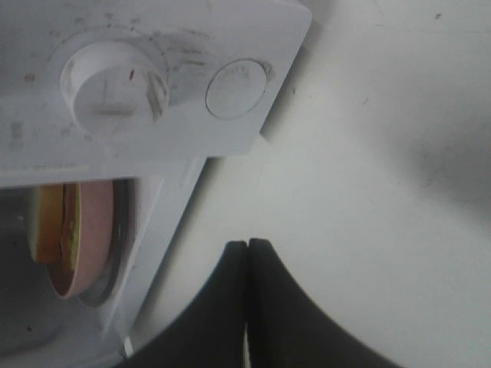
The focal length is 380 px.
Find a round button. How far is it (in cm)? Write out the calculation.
Location: (235, 90)
Edge pixels: (212, 113), (260, 65)
Size in the image = √((260 − 212)² + (113 − 65)²) = 68 px
True size ≈ 3.4 cm
Depth = focal length × true size ÷ size in the image = 380 × 3.4 ÷ 68 = 19.0 cm
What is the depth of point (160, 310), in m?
0.39
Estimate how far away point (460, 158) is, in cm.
15.4
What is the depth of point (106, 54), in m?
0.14
